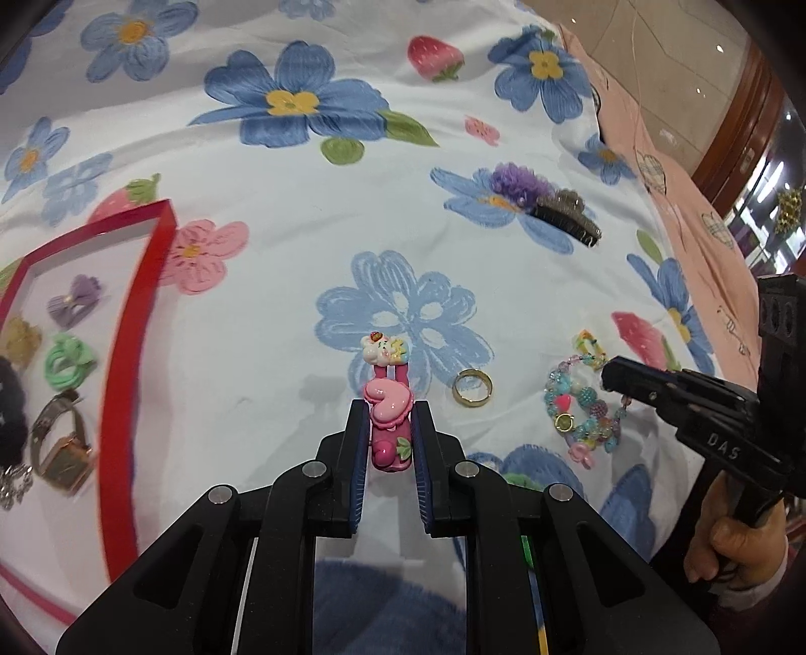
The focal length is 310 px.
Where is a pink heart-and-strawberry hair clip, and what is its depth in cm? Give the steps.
Location: (390, 399)
Endpoints: (369, 403), (413, 398)
Span in the image = √((413 - 369)² + (403 - 398)²) = 44 px
Real span ≈ 1.7 cm
Depth = focal length × real span / span in the image = 310 × 1.7 / 44 = 12.0 cm
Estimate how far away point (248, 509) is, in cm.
6.7
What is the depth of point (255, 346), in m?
0.162
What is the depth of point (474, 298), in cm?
21.5
